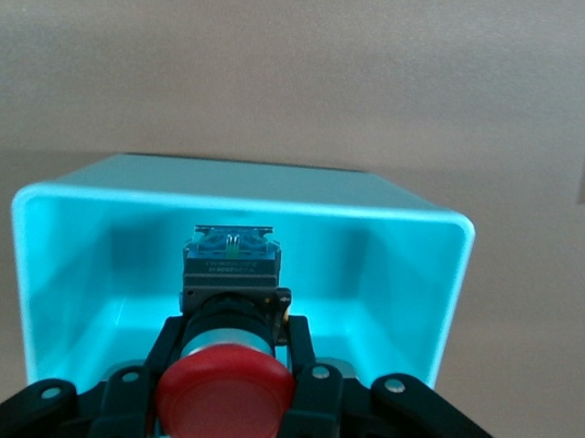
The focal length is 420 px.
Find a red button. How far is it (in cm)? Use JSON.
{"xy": [224, 391], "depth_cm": 10.9}
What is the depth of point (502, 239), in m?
0.222
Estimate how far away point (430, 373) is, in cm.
15.8
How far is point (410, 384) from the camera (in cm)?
10.7
